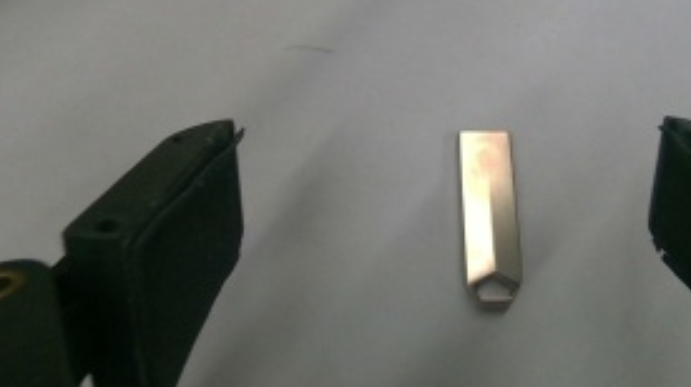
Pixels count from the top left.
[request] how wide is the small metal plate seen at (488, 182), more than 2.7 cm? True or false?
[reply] false
